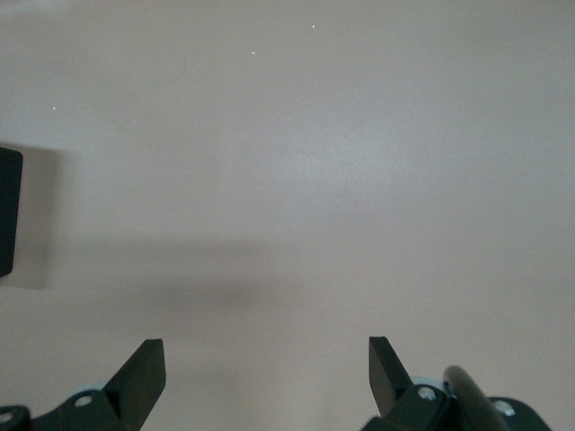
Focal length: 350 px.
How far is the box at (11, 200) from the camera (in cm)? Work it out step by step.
Physical span ≈ 21.8 cm
Edge pixels: (11, 149), (11, 271)
Span in the image = 271 - 149 = 122 px
Distance = focal length · physical span / span in the image = 350 · 21.8 / 122 = 62.5 cm
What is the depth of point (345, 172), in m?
0.618
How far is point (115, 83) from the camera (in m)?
0.604
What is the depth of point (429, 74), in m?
0.607
